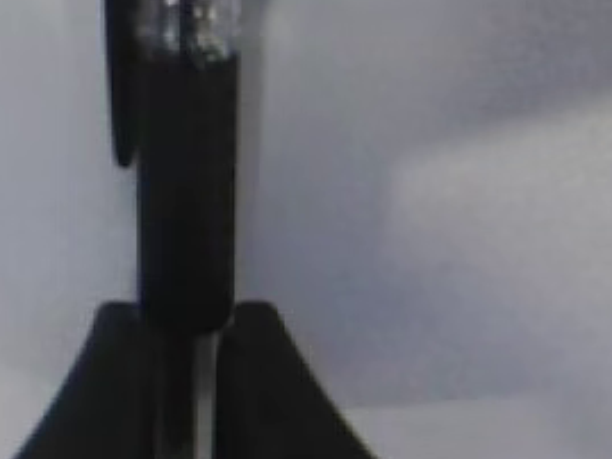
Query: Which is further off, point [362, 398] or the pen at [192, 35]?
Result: point [362, 398]
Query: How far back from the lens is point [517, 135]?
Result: 0.116 metres
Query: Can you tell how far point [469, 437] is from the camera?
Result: 0.134 metres
